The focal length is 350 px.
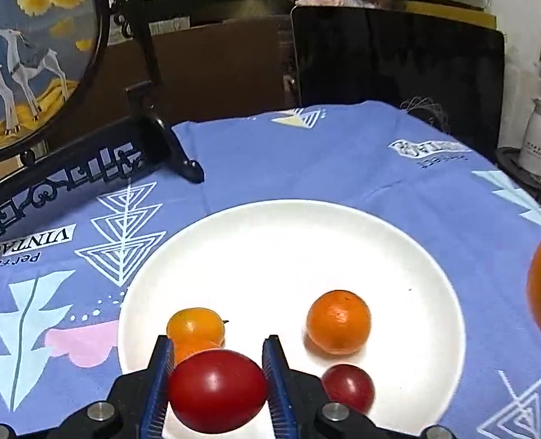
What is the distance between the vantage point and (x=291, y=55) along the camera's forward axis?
3.575 feet

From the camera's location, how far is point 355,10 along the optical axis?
3.199 ft

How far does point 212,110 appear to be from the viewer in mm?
1126

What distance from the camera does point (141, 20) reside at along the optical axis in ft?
1.23

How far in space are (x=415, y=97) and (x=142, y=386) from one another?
132.4 cm

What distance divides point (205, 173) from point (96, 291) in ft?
0.76

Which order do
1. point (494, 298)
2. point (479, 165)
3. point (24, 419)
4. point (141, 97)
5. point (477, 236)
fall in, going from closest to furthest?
1. point (24, 419)
2. point (494, 298)
3. point (477, 236)
4. point (141, 97)
5. point (479, 165)

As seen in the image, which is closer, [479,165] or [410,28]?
[479,165]

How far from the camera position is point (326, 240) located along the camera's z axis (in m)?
0.33

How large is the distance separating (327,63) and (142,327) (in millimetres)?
1058

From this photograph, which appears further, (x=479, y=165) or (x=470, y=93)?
(x=470, y=93)

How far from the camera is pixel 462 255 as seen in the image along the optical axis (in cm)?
31.9

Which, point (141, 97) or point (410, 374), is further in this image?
point (141, 97)

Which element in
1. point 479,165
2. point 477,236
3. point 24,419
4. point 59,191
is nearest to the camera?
point 24,419

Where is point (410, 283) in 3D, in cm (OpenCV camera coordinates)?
(12.2, 5.2, 28.1)

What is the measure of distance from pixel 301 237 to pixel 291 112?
380 millimetres

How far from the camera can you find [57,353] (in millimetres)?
239

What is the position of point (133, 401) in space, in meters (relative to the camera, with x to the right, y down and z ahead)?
(-0.034, 0.046, 0.075)

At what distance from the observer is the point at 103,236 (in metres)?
0.37

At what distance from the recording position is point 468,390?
20.8cm

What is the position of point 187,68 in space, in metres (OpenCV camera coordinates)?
(-0.250, -0.498, 1.038)

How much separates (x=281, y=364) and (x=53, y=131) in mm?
389

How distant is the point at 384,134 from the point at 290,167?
18.7 centimetres
